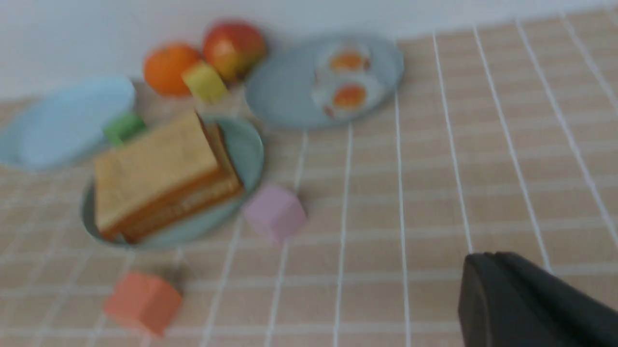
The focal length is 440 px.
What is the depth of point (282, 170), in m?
0.431
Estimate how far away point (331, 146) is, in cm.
43.9
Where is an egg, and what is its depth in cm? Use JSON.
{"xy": [344, 97], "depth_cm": 47.5}
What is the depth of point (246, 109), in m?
0.525
